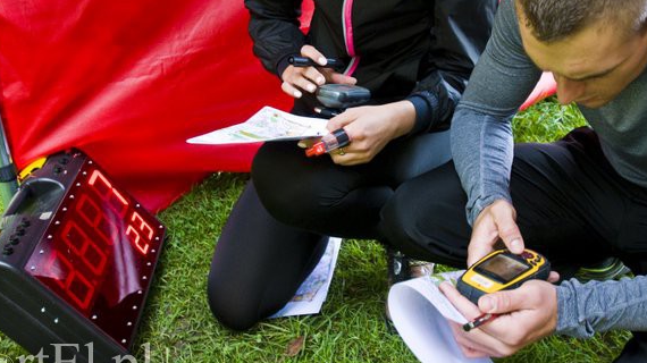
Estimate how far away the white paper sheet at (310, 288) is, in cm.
191.8
